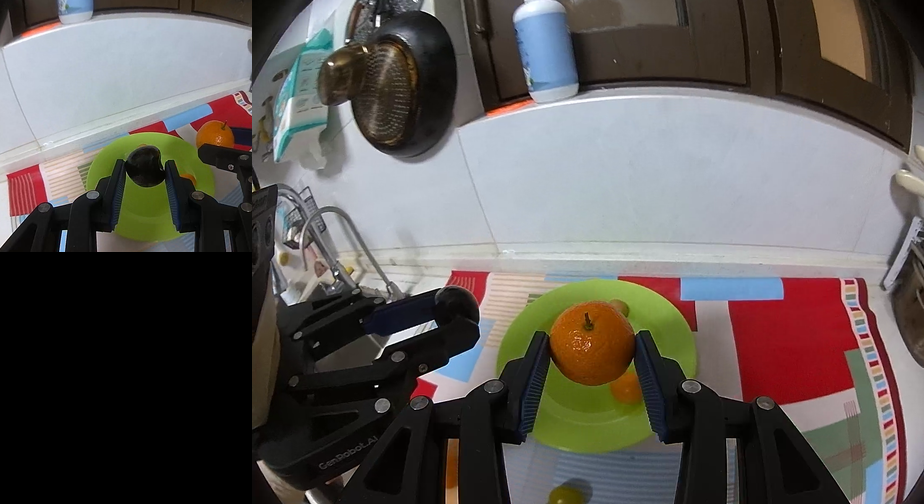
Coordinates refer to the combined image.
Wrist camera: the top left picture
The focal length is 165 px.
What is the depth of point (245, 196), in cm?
7.7
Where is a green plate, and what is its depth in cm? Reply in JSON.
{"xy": [142, 219], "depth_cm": 21.8}
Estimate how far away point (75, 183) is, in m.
0.268
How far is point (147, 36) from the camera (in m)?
0.266
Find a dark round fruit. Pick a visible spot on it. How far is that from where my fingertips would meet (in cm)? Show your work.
Where the fingertips would meet: pixel (144, 165), depth ≈ 13.1 cm
Dark round fruit: pixel (144, 166), depth ≈ 10.7 cm
Forward = object depth − fingertip depth = 10.7 − 13.1 = -2.4 cm
Right of the fingertips ≈ 0.0 cm
Down from the fingertips ≈ -0.6 cm
Total distance = √(forward² + right² + down²) = √((-2.4)² + 0.0² + (-0.6)²) = 2.5 cm
